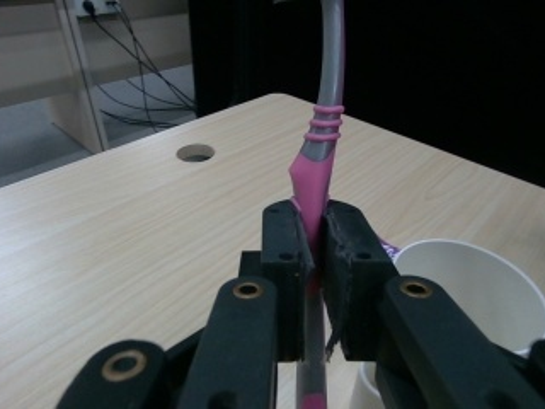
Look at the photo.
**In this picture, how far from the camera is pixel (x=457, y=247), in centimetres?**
21.5 centimetres.

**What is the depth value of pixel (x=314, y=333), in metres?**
0.097 metres.

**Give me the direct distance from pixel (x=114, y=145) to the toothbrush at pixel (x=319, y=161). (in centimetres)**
179.8 centimetres.

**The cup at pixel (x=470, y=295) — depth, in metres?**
0.224 metres.

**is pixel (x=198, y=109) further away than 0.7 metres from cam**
Yes.

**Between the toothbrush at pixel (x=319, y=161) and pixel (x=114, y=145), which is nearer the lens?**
The toothbrush at pixel (x=319, y=161).

